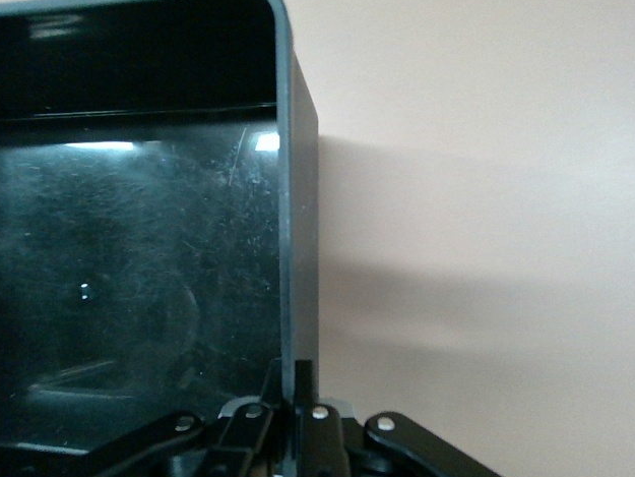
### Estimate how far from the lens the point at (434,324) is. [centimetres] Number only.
29.0

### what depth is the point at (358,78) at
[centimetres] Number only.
27.5

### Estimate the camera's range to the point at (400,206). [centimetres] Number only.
28.3

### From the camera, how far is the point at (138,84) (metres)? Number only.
0.203

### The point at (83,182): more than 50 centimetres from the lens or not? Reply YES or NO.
NO.

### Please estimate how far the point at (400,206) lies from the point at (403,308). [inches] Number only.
2.9

